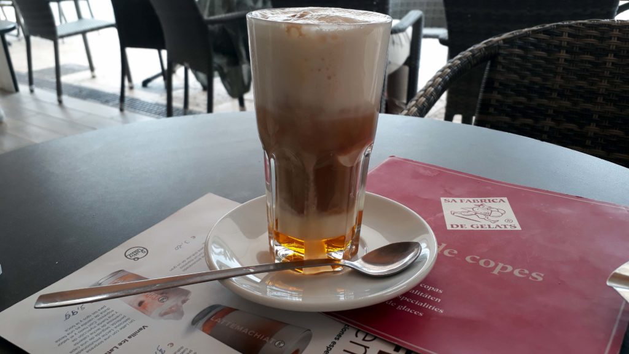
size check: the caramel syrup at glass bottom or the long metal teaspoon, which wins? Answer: the long metal teaspoon
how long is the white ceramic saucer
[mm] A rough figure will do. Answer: 133 millimetres
